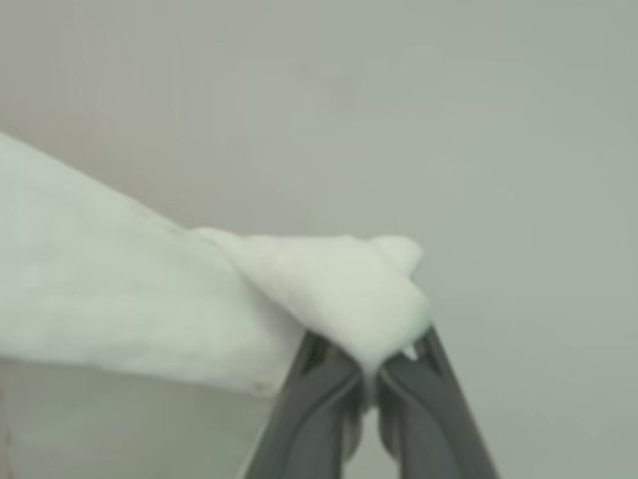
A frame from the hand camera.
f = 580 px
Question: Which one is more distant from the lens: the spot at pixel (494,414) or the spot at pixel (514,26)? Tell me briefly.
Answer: Probably the spot at pixel (494,414).

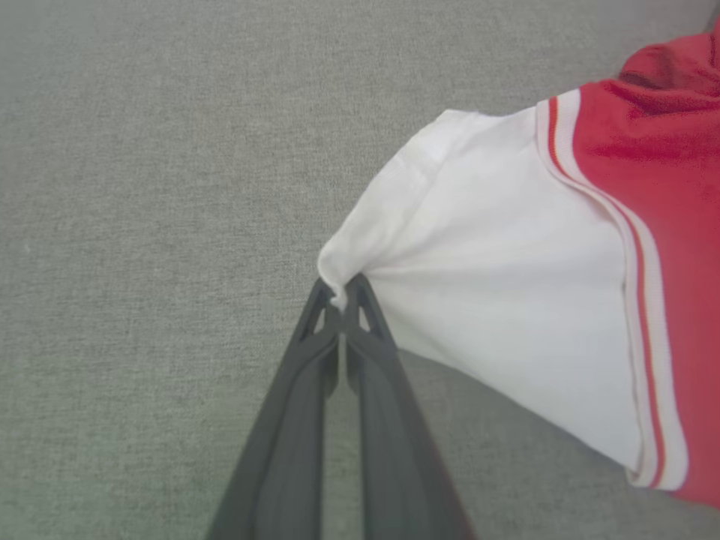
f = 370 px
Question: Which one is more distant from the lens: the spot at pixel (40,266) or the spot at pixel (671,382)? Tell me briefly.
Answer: Probably the spot at pixel (40,266).

